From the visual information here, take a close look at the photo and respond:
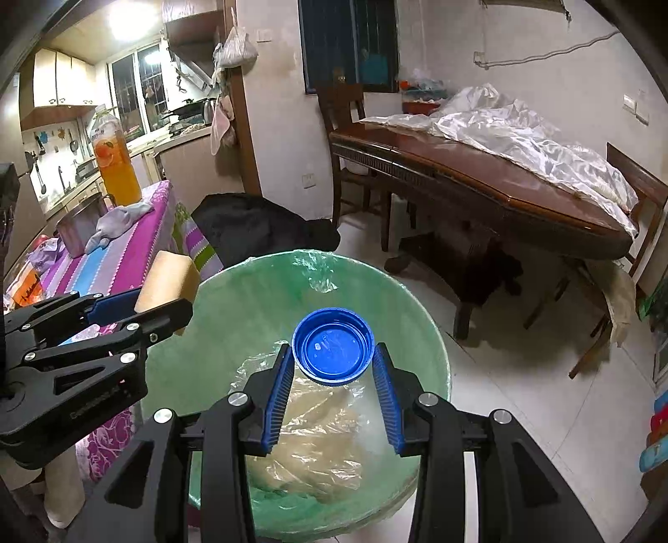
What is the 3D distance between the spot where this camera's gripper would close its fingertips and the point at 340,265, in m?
0.125

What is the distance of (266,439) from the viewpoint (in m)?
0.065

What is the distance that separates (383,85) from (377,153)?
1431mm

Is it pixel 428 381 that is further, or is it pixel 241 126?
pixel 241 126

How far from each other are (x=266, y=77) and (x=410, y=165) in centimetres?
113.4

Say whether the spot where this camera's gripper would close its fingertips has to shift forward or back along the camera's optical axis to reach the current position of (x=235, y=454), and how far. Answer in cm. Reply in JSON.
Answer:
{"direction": "back", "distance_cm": 7.6}

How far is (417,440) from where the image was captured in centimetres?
6.2

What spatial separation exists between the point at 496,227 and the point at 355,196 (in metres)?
1.474

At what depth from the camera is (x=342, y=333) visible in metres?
0.131

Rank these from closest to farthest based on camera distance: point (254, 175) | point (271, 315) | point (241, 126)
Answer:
point (271, 315)
point (241, 126)
point (254, 175)

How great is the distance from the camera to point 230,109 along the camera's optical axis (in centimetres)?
107.1

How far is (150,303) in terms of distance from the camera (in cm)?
13.1

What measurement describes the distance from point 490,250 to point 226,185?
5.286 feet

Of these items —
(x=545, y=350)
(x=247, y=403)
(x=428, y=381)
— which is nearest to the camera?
(x=247, y=403)

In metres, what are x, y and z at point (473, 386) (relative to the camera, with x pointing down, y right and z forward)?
(0.388, 0.529, 0.813)

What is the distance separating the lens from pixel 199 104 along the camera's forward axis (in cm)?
149.9

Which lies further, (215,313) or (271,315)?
(271,315)

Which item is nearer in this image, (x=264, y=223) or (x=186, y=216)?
(x=186, y=216)

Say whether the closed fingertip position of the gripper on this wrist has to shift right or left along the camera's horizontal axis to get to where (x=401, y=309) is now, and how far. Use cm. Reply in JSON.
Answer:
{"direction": "right", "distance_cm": 5.6}

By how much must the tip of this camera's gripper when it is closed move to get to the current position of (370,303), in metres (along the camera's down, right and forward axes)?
(-0.020, 0.032, 0.106)

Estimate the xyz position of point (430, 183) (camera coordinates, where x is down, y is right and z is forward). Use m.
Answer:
(-0.202, 0.191, 0.455)

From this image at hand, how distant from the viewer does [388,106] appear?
4.773 ft

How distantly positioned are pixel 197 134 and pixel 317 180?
0.852 meters

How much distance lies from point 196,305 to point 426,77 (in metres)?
1.870

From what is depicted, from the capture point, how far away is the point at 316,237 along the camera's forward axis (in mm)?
1527

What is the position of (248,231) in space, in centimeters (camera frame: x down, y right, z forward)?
(-28.5, -45.7, 128.8)

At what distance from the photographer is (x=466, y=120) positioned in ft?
2.216
